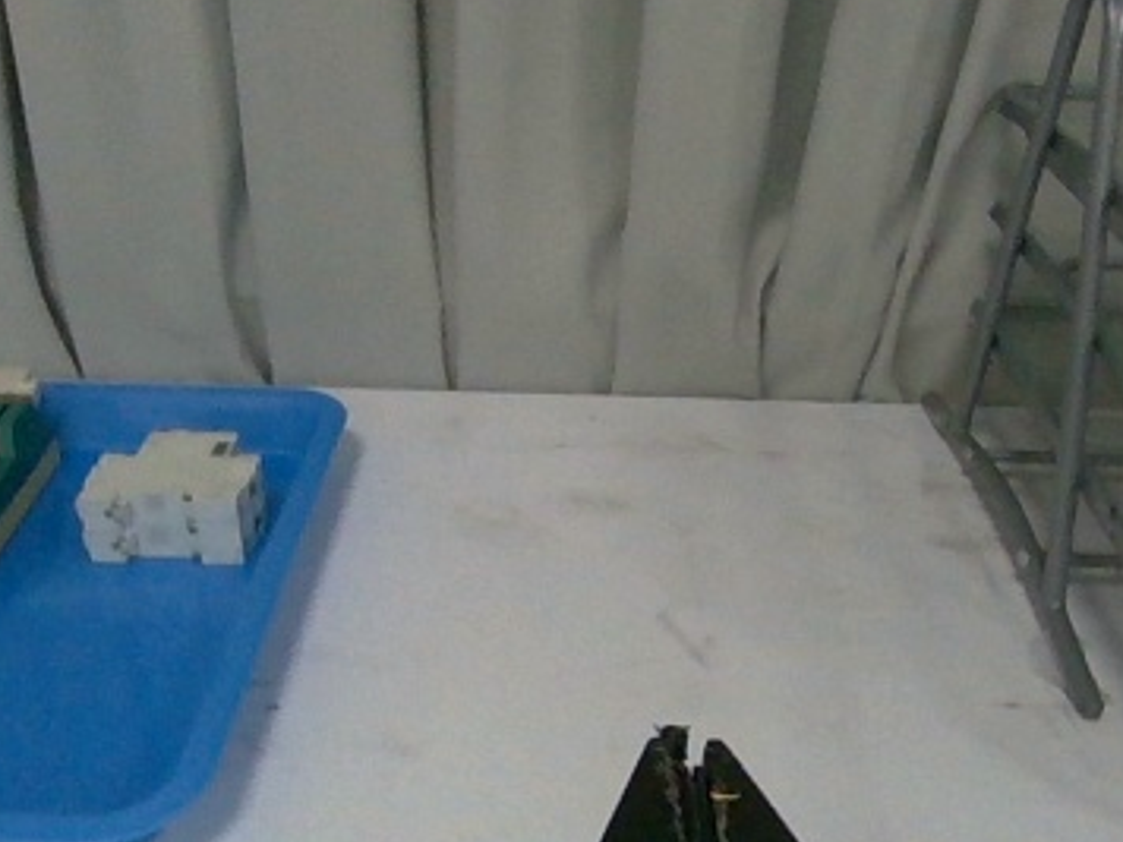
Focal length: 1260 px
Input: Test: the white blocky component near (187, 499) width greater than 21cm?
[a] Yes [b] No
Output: b
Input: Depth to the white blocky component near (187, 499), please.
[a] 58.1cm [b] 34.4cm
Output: a
